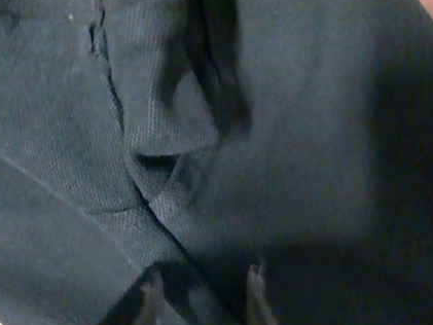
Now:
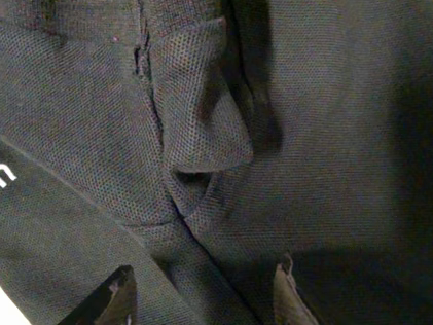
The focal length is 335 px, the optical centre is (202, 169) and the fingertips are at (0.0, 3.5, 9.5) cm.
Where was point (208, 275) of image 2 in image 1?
[179, 262]
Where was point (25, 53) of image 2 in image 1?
out of view
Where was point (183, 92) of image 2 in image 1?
[141, 70]
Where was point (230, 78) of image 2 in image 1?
[194, 57]
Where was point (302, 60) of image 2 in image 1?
[270, 38]
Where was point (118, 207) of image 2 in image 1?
[79, 193]
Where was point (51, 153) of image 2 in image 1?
[6, 139]
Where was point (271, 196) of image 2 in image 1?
[240, 180]
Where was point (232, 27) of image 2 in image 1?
[196, 4]
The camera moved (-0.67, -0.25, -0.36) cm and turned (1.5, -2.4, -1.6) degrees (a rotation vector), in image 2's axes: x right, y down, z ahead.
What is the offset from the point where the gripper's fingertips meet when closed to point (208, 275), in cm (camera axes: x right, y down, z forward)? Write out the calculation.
Match in image 1: (179, 262)
Lens distortion: small
Corrected for the turn = (179, 262) rotated by (-1.5, 2.4, 1.6) degrees = (190, 271)
Disparity in x = 190 - 208 = -18 px
Pixels from centre = 190 - 202 = -12 px
Depth = (focal length * move right - pixels from centre * move ahead) / disparity = (335 * (-0.67) - (-12) * (-0.36)) / (-18) = (-224.45 - 4.32) / (-18) = -228.77 / (-18) = 12.7 cm
Right of the camera = (x - centre x) * depth / focal length = (208 - 202) * 12.7 / 335 = 0.2 cm
Down from the camera = (y - centre y) * depth / focal length = (275 - 169) * 12.7 / 335 = 4.0 cm
Offset = (right, down, depth) - fingertips = (0.2, 4.0, 12.7) - (0.0, 3.5, 9.5) = (0.2, 0.5, 3.2) cm
If I closed now, would that point be between the fingertips? no
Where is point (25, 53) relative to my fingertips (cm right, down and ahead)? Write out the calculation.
Match in image 1: out of view, so can't triangulate
Estimated depth ≈ 10.8 cm
Right of the camera = (x - centre x) * depth / focal length = (25 - 202) * 10.8 / 335 = -5.7 cm
Down from the camera = (y - centre y) * depth / focal length = (53 - 169) * 10.8 / 335 = -3.7 cm
Offset = (right, down, depth) - fingertips = (-5.7, -3.7, 10.8) - (0.0, 3.5, 9.5) = (-5.7, -7.2, 1.3) cm
If I closed now, would that point be between the fingertips? no
